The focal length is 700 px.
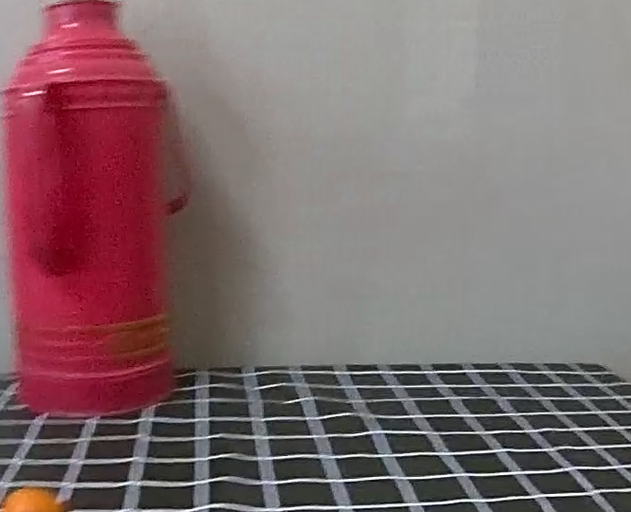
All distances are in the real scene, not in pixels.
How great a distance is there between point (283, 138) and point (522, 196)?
10.38 inches

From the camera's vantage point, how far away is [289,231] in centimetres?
71.8

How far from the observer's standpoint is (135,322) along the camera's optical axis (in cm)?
57.6

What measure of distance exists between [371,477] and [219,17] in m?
0.47

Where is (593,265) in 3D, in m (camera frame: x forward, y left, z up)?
(0.781, -0.321, 0.002)

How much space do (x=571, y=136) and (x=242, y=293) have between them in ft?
1.33

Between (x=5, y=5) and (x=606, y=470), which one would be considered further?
(x=5, y=5)

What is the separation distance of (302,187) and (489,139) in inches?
8.22

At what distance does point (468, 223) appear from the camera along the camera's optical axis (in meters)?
0.75

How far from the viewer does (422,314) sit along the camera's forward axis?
0.75m

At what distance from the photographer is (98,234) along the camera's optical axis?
54.7cm

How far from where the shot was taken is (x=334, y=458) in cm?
50.1

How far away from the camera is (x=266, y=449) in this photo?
511 mm

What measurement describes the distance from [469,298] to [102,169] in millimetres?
410

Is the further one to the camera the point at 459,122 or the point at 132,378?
the point at 459,122

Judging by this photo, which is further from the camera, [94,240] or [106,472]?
[94,240]

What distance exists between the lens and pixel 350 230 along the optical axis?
2.391 ft

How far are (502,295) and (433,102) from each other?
21.9 cm

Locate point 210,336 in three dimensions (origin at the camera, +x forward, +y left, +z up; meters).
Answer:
(0.714, 0.107, -0.081)

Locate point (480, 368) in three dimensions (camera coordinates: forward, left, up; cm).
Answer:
(74.0, -17.7, -11.4)

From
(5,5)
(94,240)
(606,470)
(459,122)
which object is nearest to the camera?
(606,470)

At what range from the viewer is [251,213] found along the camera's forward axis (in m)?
0.71

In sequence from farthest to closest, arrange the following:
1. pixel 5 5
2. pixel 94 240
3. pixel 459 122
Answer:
pixel 459 122
pixel 5 5
pixel 94 240
